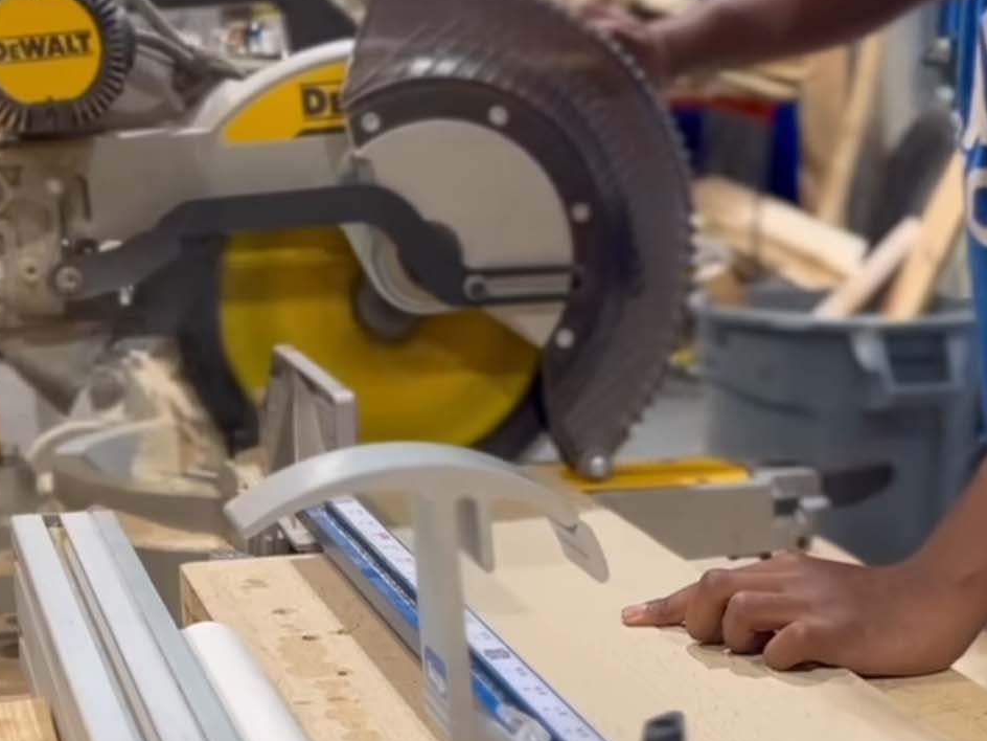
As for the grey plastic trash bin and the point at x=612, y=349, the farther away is the grey plastic trash bin.
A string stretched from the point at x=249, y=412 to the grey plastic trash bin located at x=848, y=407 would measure 1.47 m.
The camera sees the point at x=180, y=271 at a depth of 2.35 m.
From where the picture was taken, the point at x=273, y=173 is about 2.38 m away.
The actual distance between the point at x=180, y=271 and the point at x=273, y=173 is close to 0.12 m.
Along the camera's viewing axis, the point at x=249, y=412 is 2.42 m out.
